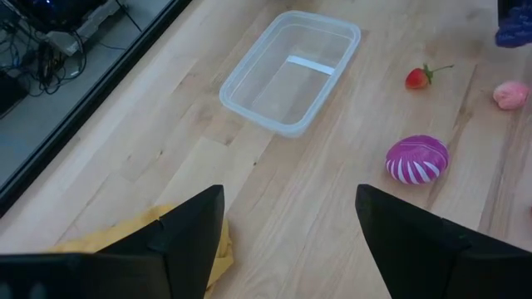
Input: If the picture were reflected across its vertical centre line, is the purple-and-white striped ball located at (418, 154) then to the left or right of the pink ball located at (510, 94)?
Output: Right
Input: If someone looked at this image through the back of the sheet, on which side of the pink ball located at (510, 94) would they see the purple-and-white striped ball located at (418, 154), right or left?
Output: Right
Input: Sweeping sideways from the photo's centre, which direction gets you to the small strawberry located at (420, 75) before you hit the edge, left or right?
Output: Right
